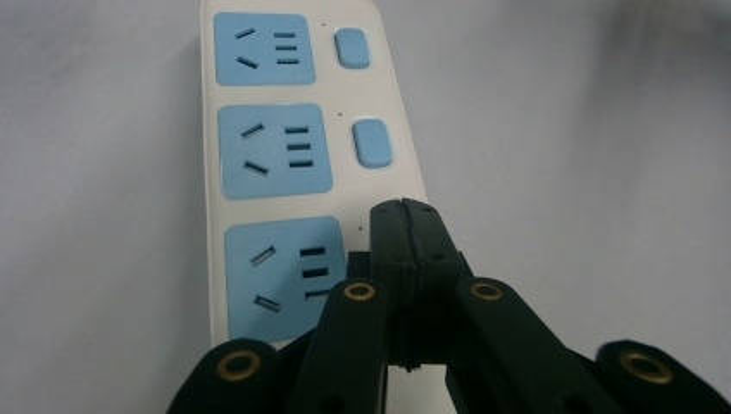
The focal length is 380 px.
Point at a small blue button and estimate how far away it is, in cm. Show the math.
Pixel: (369, 128)
Endpoints: (355, 146), (388, 140)
Span in pixels = √((388 - 355)² + (146 - 140)²) = 34 px
Actual span ≈ 1.2 cm
Distance = focal length × actual span / span in pixels = 380 × 1.2 / 34 = 13.4 cm
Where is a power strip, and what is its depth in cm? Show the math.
Pixel: (311, 156)
Endpoints: (205, 172), (415, 164)
Span in pixels = √((415 - 205)² + (172 - 164)²) = 210 px
Actual span ≈ 7.0 cm
Distance = focal length × actual span / span in pixels = 380 × 7.0 / 210 = 12.7 cm
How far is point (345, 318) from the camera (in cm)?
6.4
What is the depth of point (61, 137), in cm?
14.1
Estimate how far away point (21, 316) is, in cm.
11.8
